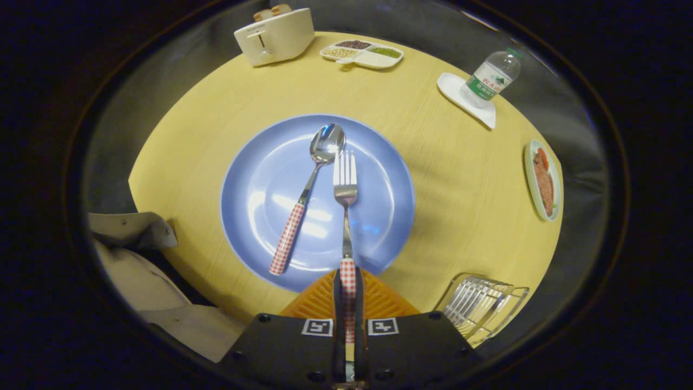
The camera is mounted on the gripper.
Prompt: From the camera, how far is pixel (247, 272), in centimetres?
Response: 18.3 cm

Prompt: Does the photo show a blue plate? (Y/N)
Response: Y

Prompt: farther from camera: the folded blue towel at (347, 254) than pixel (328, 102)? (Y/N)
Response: can't see any folded blue towel

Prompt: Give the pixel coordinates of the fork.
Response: (345, 184)

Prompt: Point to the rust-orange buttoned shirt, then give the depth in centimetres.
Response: rust-orange buttoned shirt not found

